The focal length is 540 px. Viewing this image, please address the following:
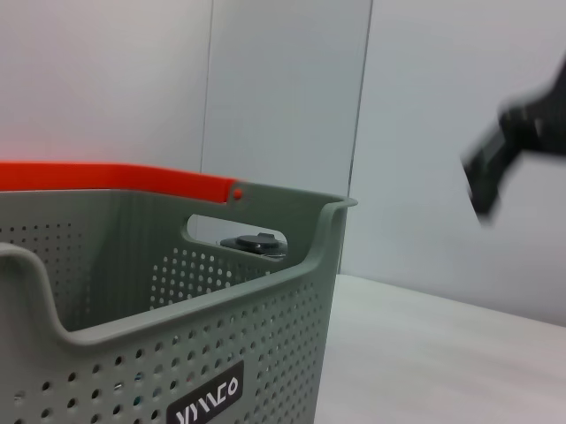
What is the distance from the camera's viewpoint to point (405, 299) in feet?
2.734

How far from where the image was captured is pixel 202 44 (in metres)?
0.583

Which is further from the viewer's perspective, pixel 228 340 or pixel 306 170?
pixel 306 170

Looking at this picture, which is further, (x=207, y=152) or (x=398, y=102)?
(x=398, y=102)

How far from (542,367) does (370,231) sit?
0.368m

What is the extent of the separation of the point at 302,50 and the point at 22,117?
422 mm

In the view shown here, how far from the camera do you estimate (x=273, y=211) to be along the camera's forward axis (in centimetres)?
45.0

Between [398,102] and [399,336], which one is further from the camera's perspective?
[398,102]

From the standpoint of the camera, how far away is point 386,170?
90.3cm

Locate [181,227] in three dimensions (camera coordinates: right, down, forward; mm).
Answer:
(-88, 11, 499)

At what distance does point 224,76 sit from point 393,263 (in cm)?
46.0

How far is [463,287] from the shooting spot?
86.7 centimetres

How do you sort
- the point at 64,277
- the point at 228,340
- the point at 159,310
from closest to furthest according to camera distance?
the point at 159,310 < the point at 228,340 < the point at 64,277

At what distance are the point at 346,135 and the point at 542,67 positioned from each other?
30.2cm

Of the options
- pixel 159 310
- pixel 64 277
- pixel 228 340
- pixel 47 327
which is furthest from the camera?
pixel 64 277

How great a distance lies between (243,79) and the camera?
0.650m

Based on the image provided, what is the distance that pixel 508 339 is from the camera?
0.700 meters

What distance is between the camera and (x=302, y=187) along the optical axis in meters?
0.805

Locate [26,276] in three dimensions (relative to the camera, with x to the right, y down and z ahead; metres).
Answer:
(-0.078, 0.019, 0.169)

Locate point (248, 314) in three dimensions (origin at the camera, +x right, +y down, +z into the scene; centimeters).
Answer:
(-1.5, 5.2, 28.5)

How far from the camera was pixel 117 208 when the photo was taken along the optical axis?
0.502 meters

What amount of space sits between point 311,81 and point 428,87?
20.8cm

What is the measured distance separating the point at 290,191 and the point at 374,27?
557mm
